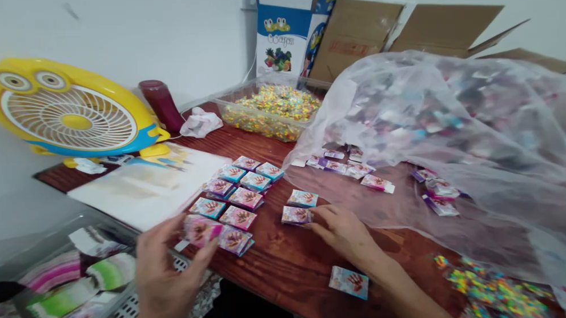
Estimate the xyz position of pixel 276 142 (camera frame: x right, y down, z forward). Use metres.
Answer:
(-0.024, -0.069, 0.601)

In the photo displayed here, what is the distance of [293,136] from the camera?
57.3 cm

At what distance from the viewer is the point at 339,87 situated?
52.9 cm

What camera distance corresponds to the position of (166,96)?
0.50m

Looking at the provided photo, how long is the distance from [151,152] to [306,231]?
19.26 inches

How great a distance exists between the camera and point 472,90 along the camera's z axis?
0.57m

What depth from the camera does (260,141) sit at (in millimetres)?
600

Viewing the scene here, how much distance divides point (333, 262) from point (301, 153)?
0.986 feet

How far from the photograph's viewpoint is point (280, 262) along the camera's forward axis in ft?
1.02

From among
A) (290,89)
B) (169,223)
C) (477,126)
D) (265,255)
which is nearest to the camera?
(169,223)

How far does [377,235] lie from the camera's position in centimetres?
37.8

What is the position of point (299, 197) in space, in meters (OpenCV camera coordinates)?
(0.037, 0.115, 0.394)

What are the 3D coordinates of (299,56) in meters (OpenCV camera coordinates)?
(0.066, -0.553, 0.780)

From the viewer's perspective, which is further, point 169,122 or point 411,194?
point 169,122

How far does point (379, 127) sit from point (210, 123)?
0.53 m

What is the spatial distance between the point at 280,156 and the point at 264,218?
0.834 ft

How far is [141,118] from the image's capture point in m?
0.41

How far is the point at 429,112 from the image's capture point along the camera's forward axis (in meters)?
0.59

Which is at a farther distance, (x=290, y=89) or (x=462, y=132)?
(x=290, y=89)

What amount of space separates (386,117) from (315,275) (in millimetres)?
605

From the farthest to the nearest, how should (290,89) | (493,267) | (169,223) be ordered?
(290,89), (493,267), (169,223)

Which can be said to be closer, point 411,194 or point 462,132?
point 411,194

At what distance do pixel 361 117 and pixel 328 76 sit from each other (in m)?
0.45
